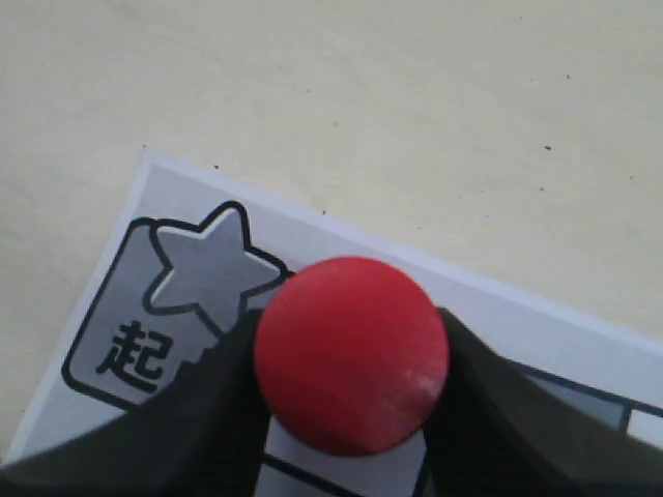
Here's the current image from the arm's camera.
Prompt: Find the star start square and give the pixel.
Response: column 196, row 301

Prompt: the depth at the spot at column 661, row 184?
Response: 15.2 centimetres

Prompt: The spot at column 132, row 133 — depth?
Response: 15.5 centimetres

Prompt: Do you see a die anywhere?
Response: No

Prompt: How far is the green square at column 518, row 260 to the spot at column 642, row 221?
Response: Green square not found

